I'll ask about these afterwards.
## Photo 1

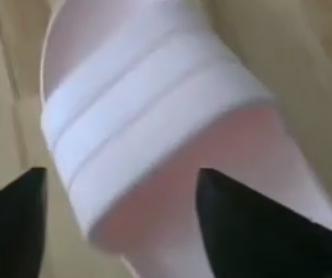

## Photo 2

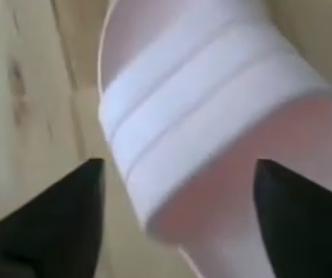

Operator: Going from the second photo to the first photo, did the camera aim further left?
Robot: no
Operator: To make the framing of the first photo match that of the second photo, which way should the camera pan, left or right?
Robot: left
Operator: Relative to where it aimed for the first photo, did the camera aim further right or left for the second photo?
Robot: left
